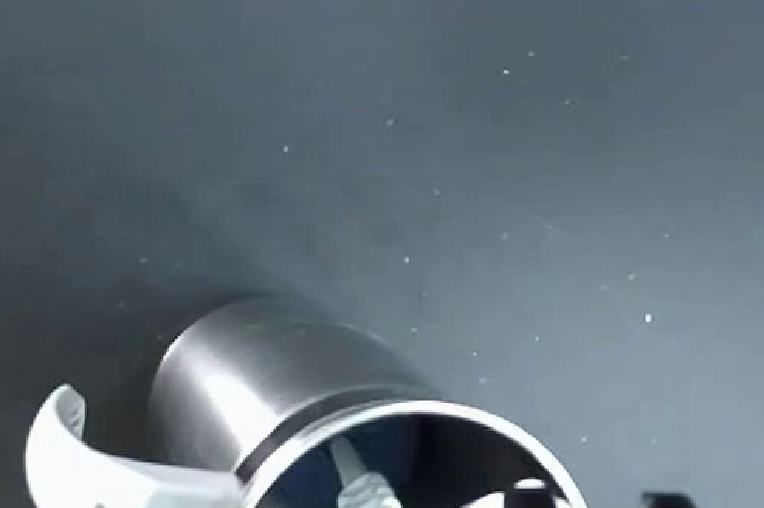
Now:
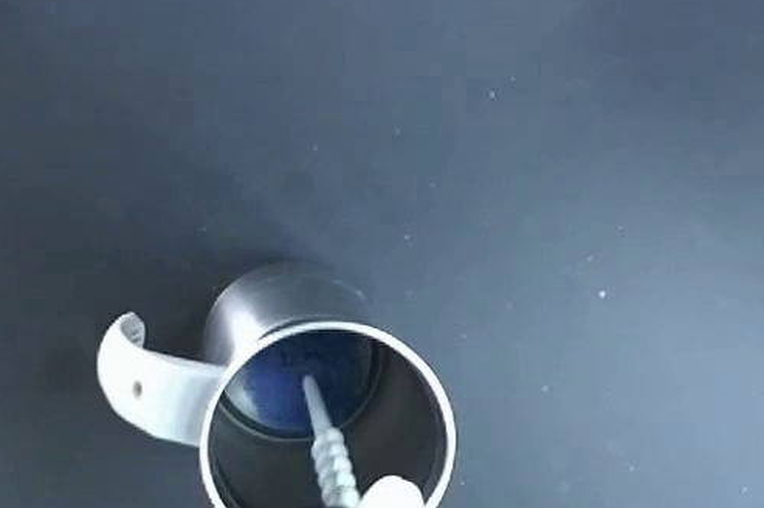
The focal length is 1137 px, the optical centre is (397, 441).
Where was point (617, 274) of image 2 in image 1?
[665, 295]
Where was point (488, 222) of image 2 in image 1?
[507, 237]
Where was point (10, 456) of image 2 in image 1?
out of view
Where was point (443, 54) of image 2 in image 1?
[443, 26]
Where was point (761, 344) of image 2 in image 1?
out of view
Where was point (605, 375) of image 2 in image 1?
[654, 420]
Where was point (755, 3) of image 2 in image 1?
out of view
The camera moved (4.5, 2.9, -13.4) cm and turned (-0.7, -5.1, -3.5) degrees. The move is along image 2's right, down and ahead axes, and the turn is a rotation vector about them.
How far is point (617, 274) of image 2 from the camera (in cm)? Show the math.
Same point in image 1: (665, 295)
Lens distortion: small
With the camera's turn undone = (665, 295) rotated by (0.7, 5.1, 3.5) degrees = (784, 297)
Shift in x = 784 − 617 = 167 px
Pixels from centre = 784 − 397 = 387 px
Depth = (focal length × move right − pixels from centre × move ahead) / shift = (1137 × 4.5 − 387 × (-13.4)) / 167 = (5116.5 − (-5185.8)) / 167 = 10302.3 / 167 = 61.7 cm
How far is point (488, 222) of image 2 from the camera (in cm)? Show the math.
Same point in image 1: (507, 237)
Lens distortion: small
With the camera's turn undone = (507, 237) rotated by (0.7, 5.1, 3.5) degrees = (624, 230)
Shift in x = 624 − 488 = 136 px
Pixels from centre = 624 − 397 = 227 px
Depth = (focal length × move right − pixels from centre × move ahead) / shift = (1137 × 4.5 − 227 × (-13.4)) / 136 = (5116.5 − (-3041.8)) / 136 = 8158.3 / 136 = 60.0 cm
